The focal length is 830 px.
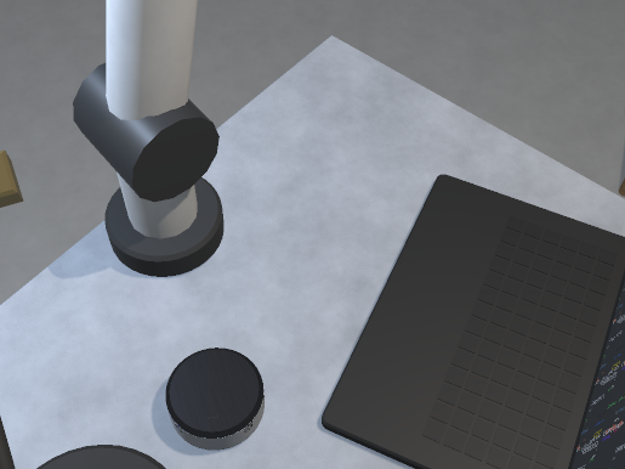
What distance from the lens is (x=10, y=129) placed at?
1.98 m

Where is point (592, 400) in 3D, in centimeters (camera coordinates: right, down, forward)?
(24.5, 14.5, 72.4)

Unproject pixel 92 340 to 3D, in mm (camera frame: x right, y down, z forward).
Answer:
(-207, 100, 776)

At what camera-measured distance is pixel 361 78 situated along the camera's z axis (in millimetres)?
989

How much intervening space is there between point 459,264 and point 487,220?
6.5cm

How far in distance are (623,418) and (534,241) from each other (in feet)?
0.78

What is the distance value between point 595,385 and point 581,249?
155 millimetres

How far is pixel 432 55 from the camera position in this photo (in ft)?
7.08

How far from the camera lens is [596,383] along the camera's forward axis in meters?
0.74

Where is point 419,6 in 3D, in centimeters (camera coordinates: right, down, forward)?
(29.3, -62.4, 227.1)

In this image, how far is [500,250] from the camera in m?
0.83

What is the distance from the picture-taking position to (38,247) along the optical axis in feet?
5.84

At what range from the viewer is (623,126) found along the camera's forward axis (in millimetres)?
2020

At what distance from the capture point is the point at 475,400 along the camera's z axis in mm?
734

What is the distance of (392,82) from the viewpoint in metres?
0.99
